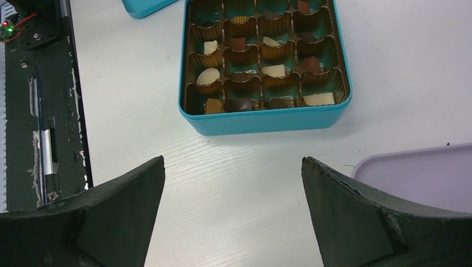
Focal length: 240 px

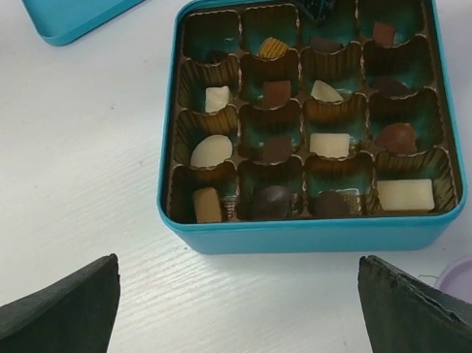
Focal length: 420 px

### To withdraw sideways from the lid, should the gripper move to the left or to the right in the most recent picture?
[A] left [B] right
[B]

